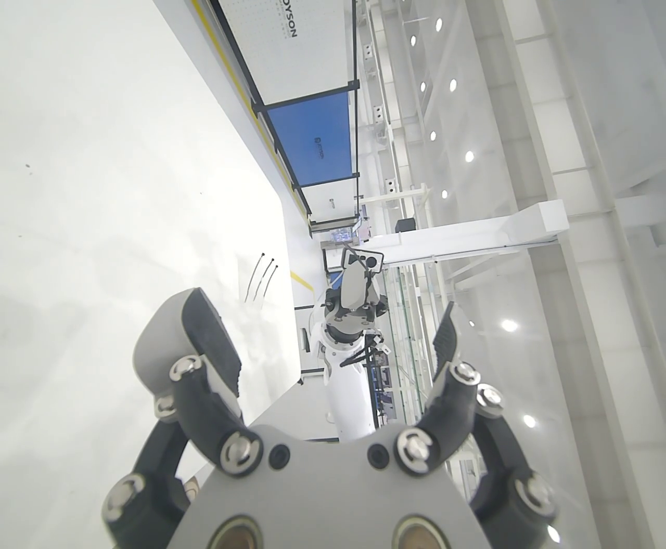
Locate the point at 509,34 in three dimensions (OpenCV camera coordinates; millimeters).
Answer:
(2255, -3065, 2875)

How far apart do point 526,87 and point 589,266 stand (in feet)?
7.433

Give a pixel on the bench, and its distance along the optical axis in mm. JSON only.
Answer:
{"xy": [103, 155], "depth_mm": 199}

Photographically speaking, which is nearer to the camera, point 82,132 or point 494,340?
point 82,132

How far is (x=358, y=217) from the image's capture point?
3.167 m

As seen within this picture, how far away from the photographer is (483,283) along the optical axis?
12.103ft

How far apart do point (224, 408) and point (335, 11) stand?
180.2 cm

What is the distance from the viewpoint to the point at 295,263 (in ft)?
8.050

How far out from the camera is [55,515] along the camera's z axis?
0.147 metres

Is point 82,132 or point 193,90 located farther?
point 193,90

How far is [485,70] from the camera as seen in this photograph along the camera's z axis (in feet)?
10.648

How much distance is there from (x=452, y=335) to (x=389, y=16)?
6221 millimetres

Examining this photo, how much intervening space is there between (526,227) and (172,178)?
377.2 cm

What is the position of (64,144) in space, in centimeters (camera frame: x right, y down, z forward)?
(-19.3, -10.1, 17.1)

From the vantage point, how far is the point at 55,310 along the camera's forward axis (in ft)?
0.515

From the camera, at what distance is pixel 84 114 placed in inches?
7.31

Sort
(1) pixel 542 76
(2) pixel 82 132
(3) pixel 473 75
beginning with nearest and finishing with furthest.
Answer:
1. (2) pixel 82 132
2. (1) pixel 542 76
3. (3) pixel 473 75

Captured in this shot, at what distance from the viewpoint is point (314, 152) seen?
200.3cm
